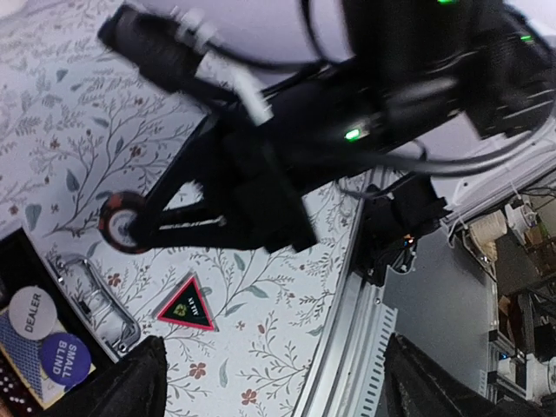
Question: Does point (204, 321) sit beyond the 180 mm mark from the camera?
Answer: yes

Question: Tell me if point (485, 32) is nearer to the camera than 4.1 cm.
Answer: no

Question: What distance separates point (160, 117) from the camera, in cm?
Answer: ~38.2 cm

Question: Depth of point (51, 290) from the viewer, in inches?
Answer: ~7.8 in

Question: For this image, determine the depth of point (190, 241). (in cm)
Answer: ~15.9 cm

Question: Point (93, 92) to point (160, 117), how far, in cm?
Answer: ~10.8 cm

